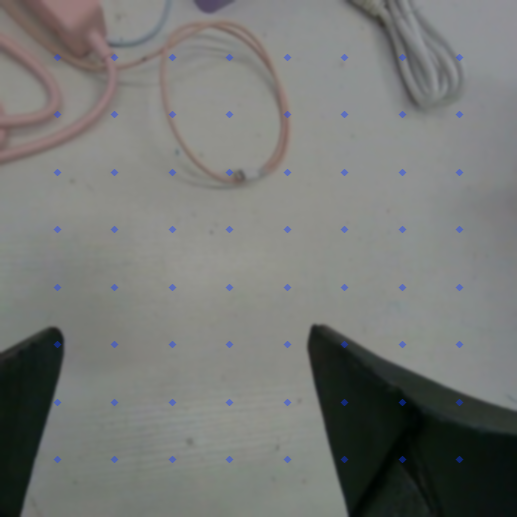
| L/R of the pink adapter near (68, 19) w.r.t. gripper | left |
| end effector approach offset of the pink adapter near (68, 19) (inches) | 7.9 |
